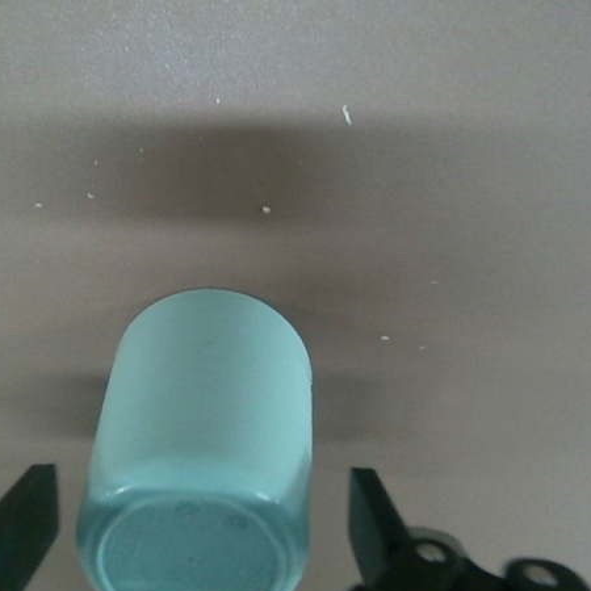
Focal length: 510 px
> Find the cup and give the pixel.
column 198, row 459
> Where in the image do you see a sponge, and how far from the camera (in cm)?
no sponge in this image
